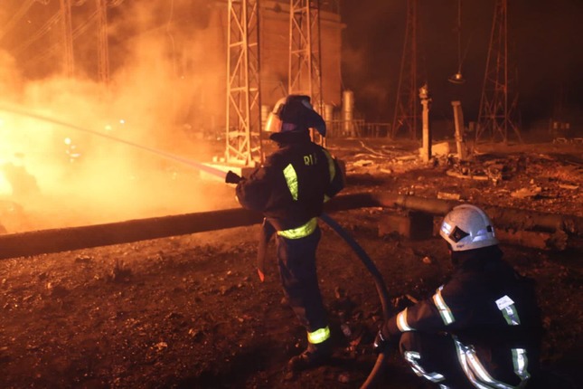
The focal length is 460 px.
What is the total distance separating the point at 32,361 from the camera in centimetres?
371

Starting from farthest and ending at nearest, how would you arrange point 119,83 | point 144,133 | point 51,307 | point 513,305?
point 119,83 > point 144,133 > point 51,307 > point 513,305

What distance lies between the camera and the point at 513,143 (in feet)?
82.8

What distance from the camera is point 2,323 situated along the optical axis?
4359mm

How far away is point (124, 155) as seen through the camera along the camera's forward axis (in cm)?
1648

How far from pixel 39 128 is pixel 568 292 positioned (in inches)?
591

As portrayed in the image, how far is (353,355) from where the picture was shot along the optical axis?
3865mm

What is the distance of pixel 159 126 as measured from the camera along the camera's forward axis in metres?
22.8

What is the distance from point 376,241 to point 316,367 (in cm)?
359

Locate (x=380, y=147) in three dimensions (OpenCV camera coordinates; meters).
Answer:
(4.78, -2.56, 24.58)

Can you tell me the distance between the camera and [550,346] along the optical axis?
391cm

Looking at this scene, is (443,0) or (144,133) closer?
(144,133)

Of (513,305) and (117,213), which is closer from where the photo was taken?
(513,305)

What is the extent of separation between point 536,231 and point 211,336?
454cm

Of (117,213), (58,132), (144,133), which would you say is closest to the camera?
(117,213)

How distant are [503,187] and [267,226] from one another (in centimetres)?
1069

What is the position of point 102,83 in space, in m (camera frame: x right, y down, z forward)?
(-7.27, -4.26, 17.53)

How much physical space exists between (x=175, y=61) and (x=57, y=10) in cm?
678

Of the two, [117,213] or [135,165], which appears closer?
[117,213]

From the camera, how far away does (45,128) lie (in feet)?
48.4

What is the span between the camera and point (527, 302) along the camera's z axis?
2277mm

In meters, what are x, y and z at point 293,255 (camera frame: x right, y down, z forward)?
(0.01, 0.47, 3.50)

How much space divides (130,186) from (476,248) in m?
12.2
